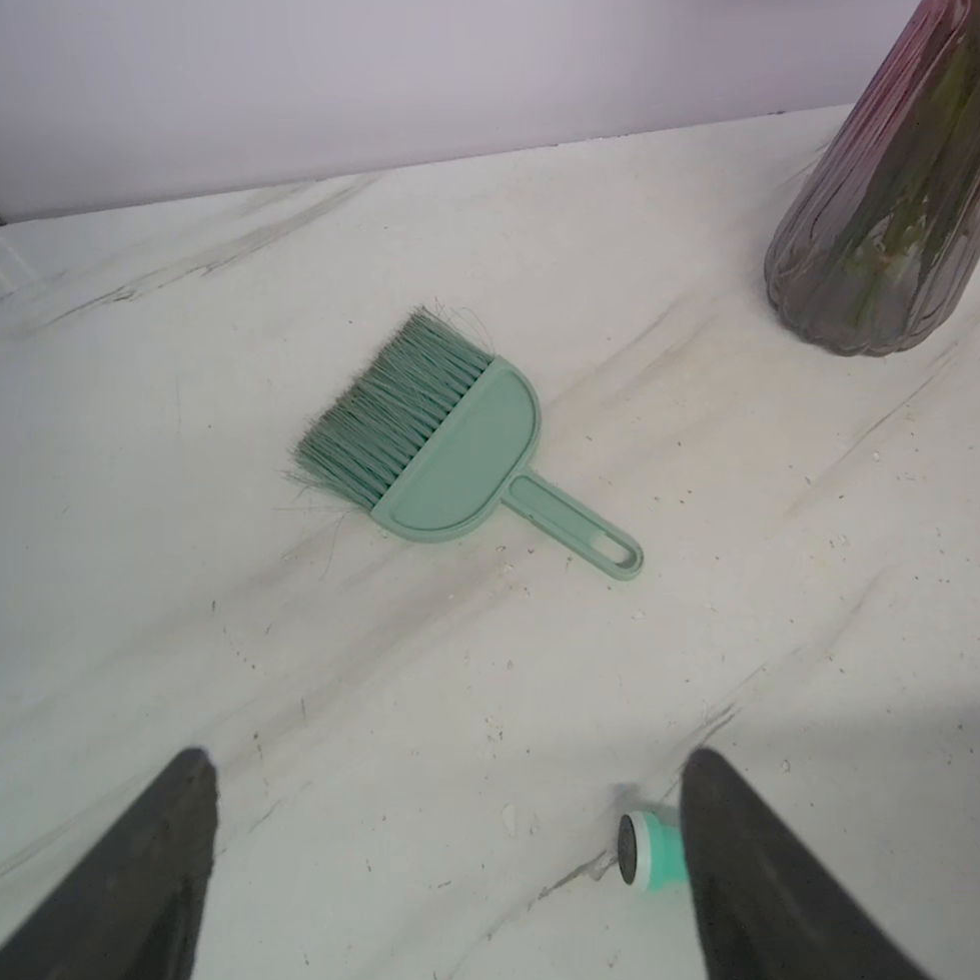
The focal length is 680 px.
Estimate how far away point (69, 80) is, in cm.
47.4
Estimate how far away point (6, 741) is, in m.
0.334
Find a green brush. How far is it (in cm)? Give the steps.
Pixel: (420, 446)
Endpoints: (352, 386), (640, 569)
Size in the image = √((640 - 352)² + (569 - 386)²) = 341 px
Physical size ≈ 19.1 cm
Depth = focal length × physical size / size in the image = 680 × 19.1 / 341 = 38.1 cm
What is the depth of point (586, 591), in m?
0.346
